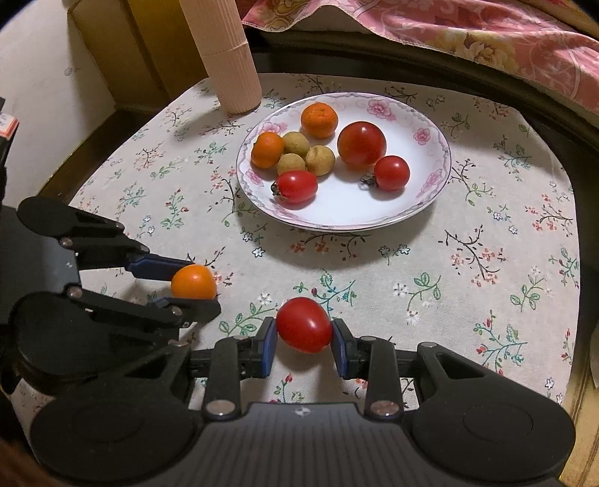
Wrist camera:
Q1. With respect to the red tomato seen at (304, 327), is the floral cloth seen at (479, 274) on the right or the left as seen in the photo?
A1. right

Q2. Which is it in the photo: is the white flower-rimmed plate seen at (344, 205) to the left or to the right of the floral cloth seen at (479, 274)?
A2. left

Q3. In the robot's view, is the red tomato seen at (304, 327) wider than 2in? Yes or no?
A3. no

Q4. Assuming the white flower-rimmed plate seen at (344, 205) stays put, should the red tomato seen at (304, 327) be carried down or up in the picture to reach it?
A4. up

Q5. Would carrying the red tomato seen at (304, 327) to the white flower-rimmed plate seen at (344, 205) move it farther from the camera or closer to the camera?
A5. farther

